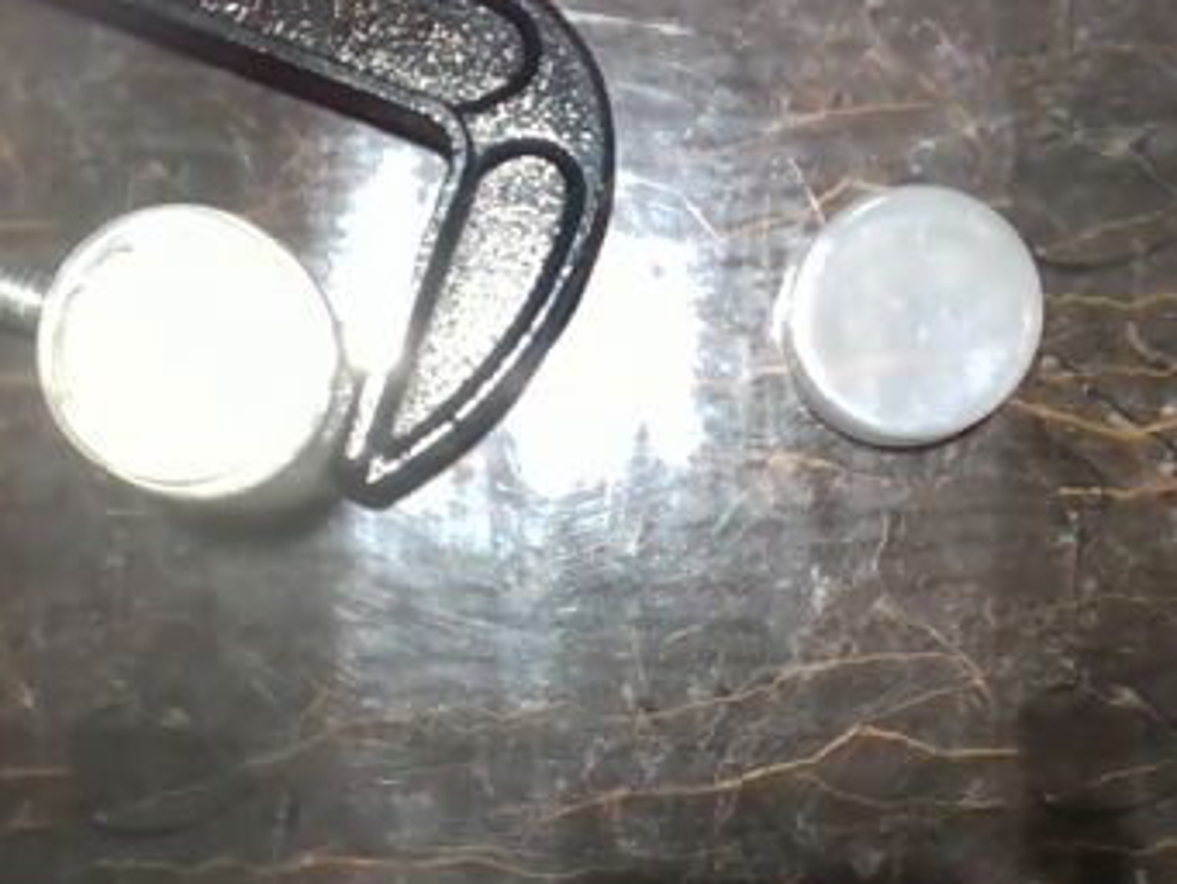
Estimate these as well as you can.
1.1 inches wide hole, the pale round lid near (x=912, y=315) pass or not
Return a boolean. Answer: False
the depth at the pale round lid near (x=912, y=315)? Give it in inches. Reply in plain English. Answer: The pale round lid near (x=912, y=315) sits 16 inches from the camera.
